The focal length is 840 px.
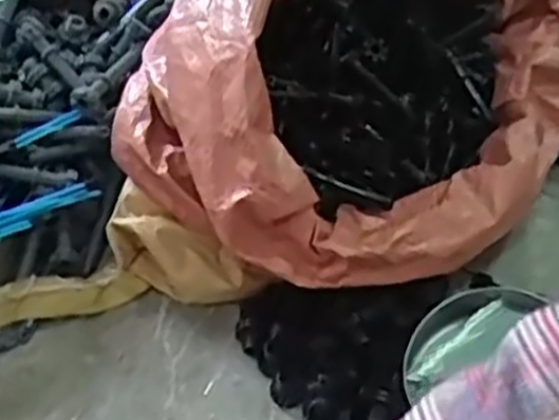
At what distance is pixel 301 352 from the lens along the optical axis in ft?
1.809

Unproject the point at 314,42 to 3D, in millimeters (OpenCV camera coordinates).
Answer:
(27, -129, 646)

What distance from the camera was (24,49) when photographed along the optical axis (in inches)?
26.53

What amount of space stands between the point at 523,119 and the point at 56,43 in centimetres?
36.6

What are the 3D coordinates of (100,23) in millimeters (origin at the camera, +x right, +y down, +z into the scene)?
(-147, -154, 704)

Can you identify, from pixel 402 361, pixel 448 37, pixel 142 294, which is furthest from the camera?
pixel 448 37

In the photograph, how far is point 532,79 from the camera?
2.160 ft

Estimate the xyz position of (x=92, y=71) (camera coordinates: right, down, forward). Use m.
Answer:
(-0.146, -0.109, 0.667)

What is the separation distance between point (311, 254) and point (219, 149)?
90 millimetres

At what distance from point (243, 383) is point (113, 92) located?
9.74 inches

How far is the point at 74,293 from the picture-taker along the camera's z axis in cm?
59.6

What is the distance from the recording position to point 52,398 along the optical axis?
563mm

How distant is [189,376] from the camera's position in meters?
0.569

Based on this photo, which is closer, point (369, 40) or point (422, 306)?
point (422, 306)

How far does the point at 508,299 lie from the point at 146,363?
0.847 feet

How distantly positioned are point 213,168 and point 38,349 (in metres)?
0.194

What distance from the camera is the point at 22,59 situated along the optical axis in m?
0.677

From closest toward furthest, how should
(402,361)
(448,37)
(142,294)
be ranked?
(402,361), (142,294), (448,37)

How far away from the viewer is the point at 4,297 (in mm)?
569

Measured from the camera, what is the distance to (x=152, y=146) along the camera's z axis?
58.4 cm

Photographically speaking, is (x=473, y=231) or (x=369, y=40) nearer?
(x=473, y=231)

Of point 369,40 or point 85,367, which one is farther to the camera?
point 369,40

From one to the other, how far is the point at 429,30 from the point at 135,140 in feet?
0.850
